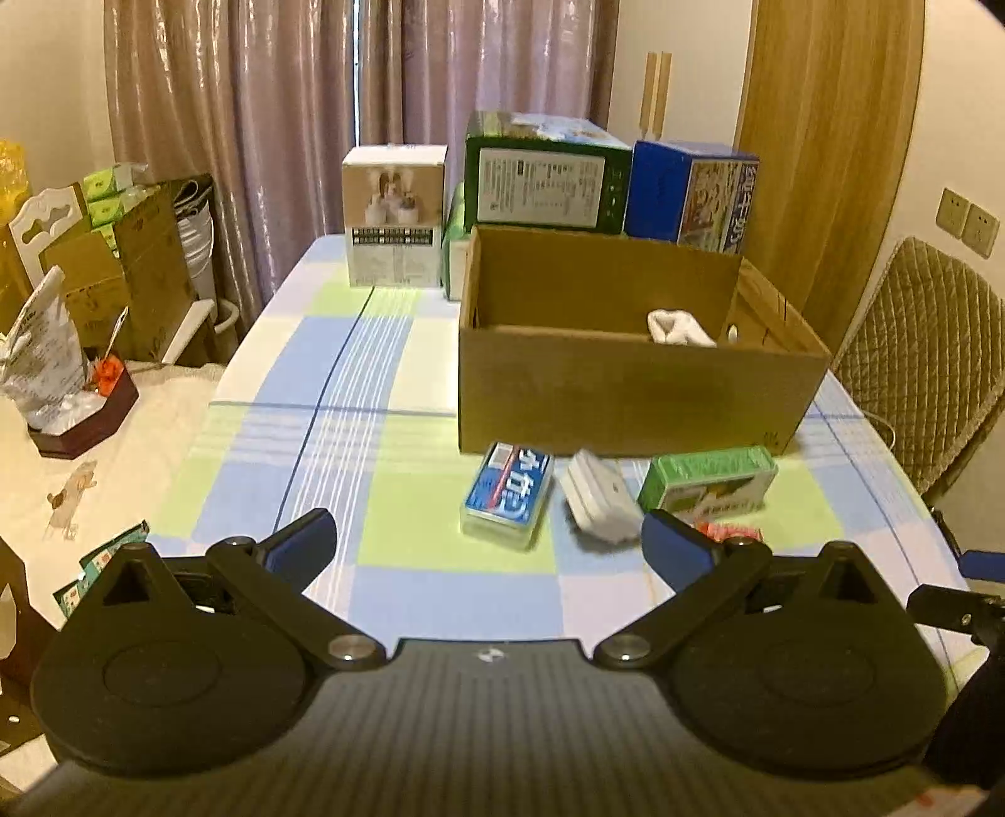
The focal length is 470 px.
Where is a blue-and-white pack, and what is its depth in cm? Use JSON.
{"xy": [507, 491], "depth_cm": 34.8}
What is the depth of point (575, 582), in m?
0.32
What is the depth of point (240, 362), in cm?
49.9
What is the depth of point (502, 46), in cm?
116.1
